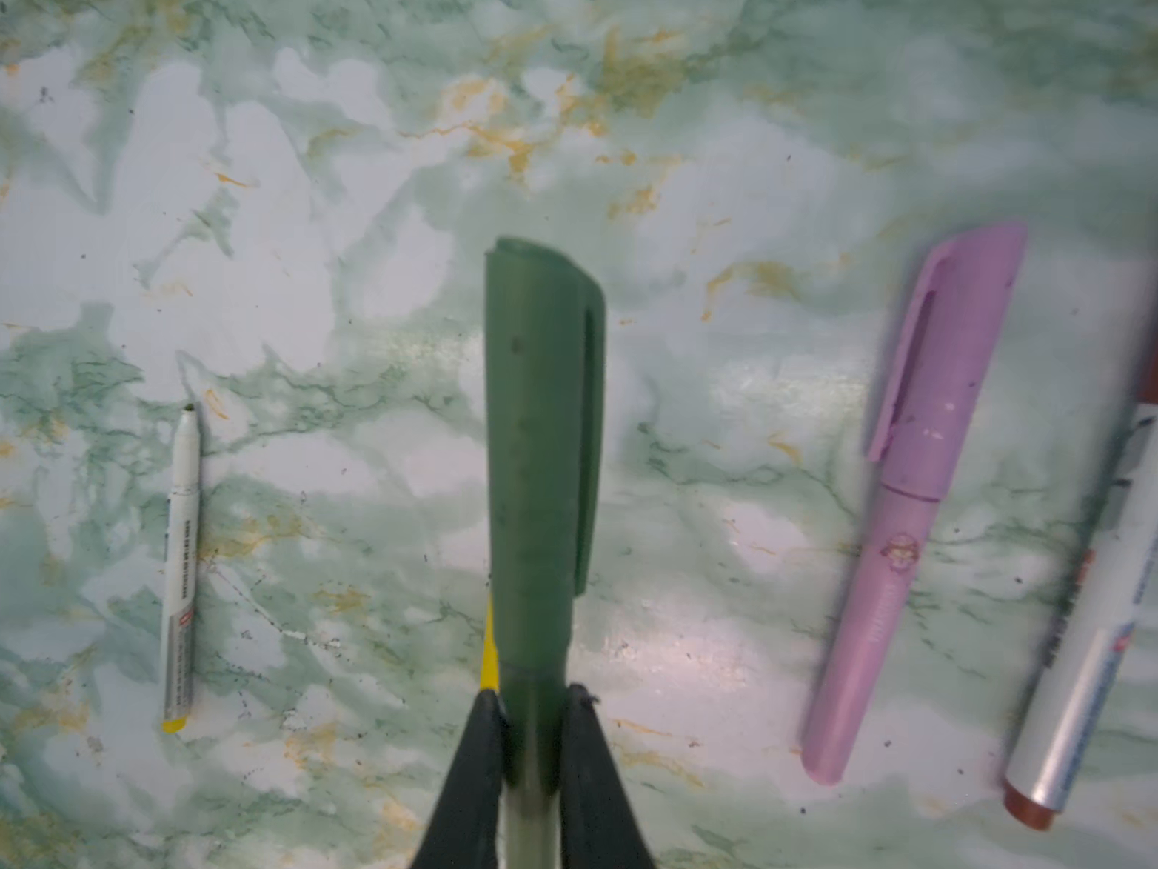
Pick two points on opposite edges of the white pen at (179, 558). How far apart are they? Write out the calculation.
True size ~ 13.0 cm
Endpoints: (173, 732), (186, 405)
Size in the image = sqrt((186 - 173)**2 + (732 - 405)**2) = 327 px
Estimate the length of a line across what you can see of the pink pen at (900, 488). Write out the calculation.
True size ~ 13.5 cm
Endpoints: (811, 776), (982, 228)
Size in the image = sqrt((982 - 811)**2 + (776 - 228)**2) = 574 px
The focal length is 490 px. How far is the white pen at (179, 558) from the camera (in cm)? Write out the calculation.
Distance = focal length * true size / size in the image = 490 * 13.0 / 327 = 19.5 cm
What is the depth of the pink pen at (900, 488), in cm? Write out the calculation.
Distance = focal length * true size / size in the image = 490 * 13.5 / 574 = 11.5 cm
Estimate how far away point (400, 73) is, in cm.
14.3
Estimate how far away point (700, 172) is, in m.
0.126
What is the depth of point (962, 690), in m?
0.130
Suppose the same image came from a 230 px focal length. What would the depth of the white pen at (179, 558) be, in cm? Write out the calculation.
Distance = focal length * true size / size in the image = 230 * 13.0 / 327 = 9.1 cm
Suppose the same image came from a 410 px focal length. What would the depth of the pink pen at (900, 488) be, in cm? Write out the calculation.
Distance = focal length * true size / size in the image = 410 * 13.5 / 574 = 9.6 cm
